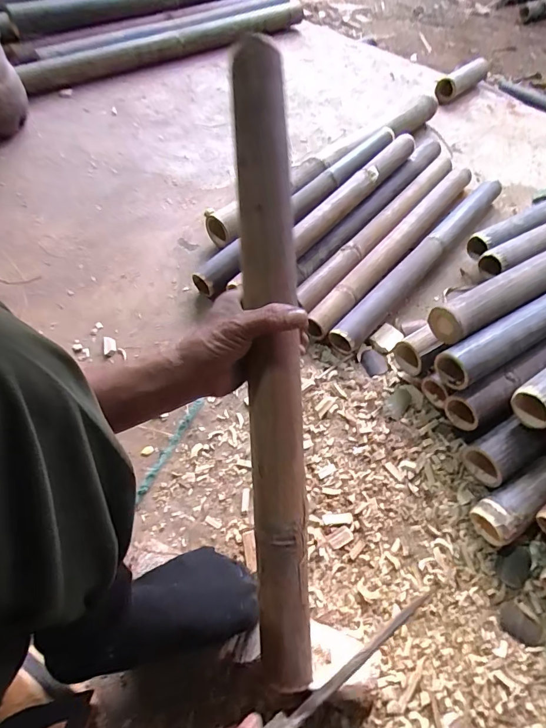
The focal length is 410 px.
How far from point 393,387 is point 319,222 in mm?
371

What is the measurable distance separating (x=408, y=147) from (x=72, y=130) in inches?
33.85

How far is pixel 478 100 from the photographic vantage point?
1339mm

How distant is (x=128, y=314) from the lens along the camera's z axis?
0.785 meters

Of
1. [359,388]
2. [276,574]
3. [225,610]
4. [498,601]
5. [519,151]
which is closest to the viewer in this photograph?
[276,574]

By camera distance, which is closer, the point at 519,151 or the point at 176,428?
the point at 176,428

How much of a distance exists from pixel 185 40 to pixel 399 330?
1095 millimetres

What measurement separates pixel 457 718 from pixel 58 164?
1.306 meters

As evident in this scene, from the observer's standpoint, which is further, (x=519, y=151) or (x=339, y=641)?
(x=519, y=151)

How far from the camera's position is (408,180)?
0.997 metres

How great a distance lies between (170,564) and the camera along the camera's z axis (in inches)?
20.10

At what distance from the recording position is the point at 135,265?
902 millimetres

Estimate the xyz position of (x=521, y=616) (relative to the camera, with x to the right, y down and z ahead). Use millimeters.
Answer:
(330, 336, 541)

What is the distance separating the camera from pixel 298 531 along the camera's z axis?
0.422 meters

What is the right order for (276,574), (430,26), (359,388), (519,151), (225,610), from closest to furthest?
(276,574)
(225,610)
(359,388)
(519,151)
(430,26)

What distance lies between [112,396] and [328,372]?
1.434 ft

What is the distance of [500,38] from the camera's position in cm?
195.9

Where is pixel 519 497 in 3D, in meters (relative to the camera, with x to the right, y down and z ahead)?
(0.344, 0.187, 0.568)

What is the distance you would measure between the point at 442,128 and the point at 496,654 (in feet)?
4.176

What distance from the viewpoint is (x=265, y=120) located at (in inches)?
15.03

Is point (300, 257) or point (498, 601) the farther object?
point (300, 257)

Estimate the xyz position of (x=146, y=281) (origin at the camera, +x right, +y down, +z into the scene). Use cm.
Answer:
(-26.7, -17.3, 85.8)

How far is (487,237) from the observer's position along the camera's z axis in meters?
0.838
